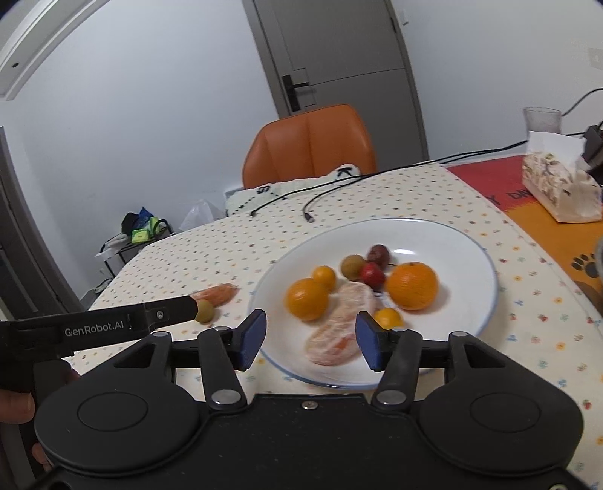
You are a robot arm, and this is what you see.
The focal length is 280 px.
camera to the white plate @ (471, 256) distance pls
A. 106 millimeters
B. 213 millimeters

B

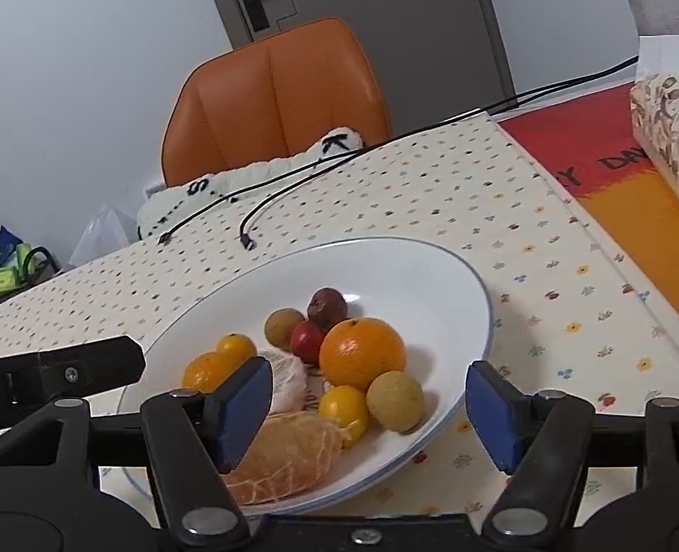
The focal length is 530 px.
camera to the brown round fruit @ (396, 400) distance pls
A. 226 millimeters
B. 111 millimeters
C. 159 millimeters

A

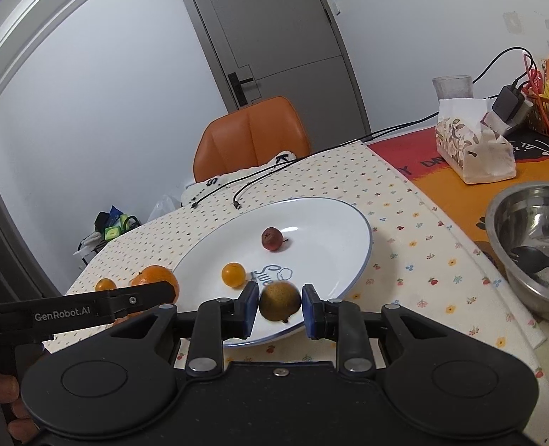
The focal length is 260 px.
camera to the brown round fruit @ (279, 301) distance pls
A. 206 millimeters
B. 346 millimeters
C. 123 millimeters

C

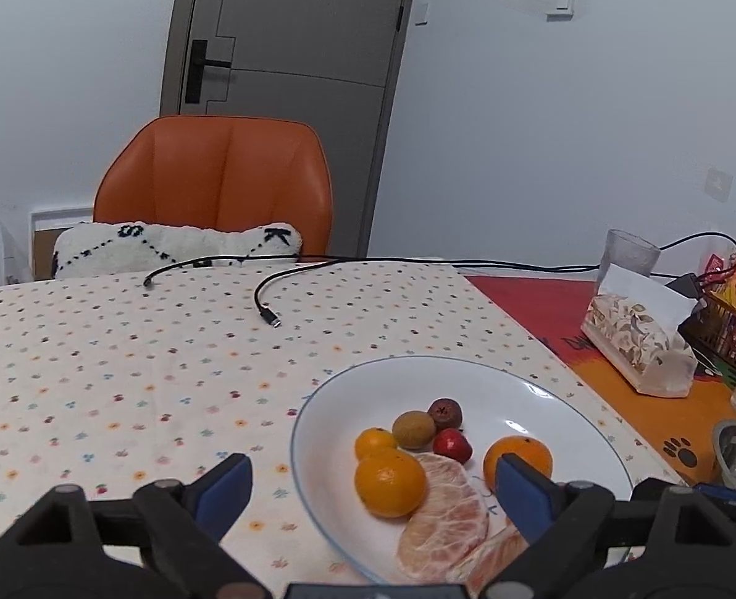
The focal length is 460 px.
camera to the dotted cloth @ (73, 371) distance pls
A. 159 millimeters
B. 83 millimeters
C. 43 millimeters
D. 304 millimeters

D

